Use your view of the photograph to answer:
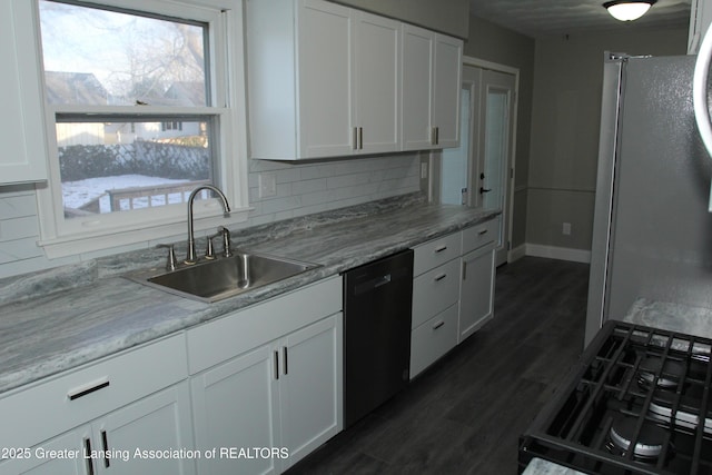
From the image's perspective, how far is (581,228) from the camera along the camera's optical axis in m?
6.23

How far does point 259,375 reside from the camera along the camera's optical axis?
2.20 m

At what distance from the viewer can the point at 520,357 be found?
3.81 m

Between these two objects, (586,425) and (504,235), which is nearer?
(586,425)

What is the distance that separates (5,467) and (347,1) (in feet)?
7.97

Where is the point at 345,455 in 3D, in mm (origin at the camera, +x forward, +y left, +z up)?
(2678, 50, -1022)

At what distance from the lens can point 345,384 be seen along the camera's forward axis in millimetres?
2668

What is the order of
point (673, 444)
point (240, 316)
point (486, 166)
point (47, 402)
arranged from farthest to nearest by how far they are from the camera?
point (486, 166)
point (240, 316)
point (47, 402)
point (673, 444)

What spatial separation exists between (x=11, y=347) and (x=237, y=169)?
1.45 metres

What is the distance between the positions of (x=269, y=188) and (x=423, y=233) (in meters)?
0.88

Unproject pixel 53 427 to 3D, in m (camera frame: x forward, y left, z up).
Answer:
(1.55, 0.82, -0.52)

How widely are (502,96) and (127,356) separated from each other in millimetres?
4879

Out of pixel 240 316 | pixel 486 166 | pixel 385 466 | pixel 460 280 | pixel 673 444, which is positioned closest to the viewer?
pixel 673 444

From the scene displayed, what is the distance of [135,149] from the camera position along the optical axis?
98.7 inches

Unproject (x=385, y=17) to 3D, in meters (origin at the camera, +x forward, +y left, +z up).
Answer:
(3.20, -0.17, 1.23)

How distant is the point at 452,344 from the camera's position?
3.66m

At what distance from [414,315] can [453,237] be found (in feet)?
1.95

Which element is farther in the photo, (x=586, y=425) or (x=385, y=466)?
(x=385, y=466)

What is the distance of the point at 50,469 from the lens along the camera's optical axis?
1.56 m

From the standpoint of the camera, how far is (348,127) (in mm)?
3049

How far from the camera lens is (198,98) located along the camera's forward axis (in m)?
2.73

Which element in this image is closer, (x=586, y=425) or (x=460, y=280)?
(x=586, y=425)

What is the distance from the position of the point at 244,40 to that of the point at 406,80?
3.53ft
